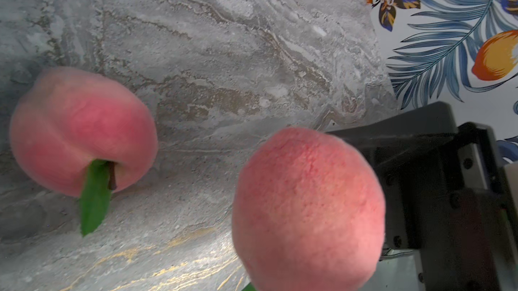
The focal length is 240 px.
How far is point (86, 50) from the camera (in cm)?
19.3
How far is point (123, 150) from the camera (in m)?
0.142
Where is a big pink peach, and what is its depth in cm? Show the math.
Pixel: (79, 118)
Endpoints: (65, 193), (102, 76)
Apparent size = sqrt((102 - 65)**2 + (193 - 76)**2) = 123 px
Physical size ~ 7.0 cm
Distance from the camera = focal length * physical size / apparent size = 240 * 7.0 / 123 = 13.7 cm
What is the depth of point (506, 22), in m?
0.439
